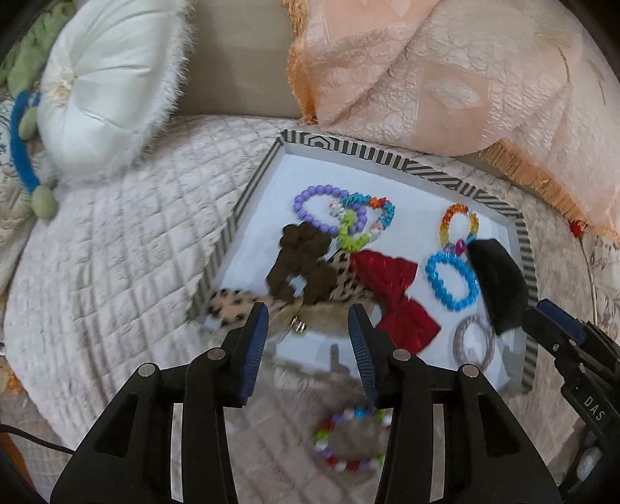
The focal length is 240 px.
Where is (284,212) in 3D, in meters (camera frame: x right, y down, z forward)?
(-0.023, -0.042, 0.239)

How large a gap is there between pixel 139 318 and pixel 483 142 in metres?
0.467

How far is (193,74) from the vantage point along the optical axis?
0.952 feet

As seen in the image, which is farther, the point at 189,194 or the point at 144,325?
the point at 189,194

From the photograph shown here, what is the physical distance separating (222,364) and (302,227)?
6.20 inches

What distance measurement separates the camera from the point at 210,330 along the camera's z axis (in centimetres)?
17.6

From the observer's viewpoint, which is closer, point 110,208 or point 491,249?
point 491,249

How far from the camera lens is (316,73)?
0.238m

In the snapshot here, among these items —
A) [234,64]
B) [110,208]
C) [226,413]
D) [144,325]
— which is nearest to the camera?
[226,413]

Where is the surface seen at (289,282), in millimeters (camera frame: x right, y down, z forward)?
(-14, 22, 189)

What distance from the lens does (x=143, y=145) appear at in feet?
0.826

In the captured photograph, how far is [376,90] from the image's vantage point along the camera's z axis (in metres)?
0.259

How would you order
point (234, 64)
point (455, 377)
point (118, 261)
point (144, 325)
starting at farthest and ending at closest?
point (234, 64) > point (118, 261) > point (144, 325) > point (455, 377)

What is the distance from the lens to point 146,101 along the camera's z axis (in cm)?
21.0

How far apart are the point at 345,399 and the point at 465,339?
5.06 inches

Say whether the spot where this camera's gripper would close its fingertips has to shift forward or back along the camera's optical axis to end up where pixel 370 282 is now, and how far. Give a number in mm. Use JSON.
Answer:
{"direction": "forward", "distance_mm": 54}

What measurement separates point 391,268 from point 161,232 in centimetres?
24.0

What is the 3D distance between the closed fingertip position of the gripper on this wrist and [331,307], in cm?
4.5

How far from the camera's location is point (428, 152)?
292 mm

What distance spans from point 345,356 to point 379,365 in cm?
11.6

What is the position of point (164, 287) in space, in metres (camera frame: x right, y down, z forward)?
(-0.141, 0.033, 0.205)

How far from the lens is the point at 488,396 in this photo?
0.050 m

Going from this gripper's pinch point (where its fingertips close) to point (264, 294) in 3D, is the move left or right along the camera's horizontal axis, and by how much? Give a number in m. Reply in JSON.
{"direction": "left", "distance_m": 0.036}

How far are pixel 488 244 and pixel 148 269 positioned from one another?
361 mm

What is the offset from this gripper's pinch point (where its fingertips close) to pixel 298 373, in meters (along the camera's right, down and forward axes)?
(-0.006, 0.060, 0.045)

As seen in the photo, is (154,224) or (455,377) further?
(154,224)

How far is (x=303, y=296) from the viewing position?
0.591 feet
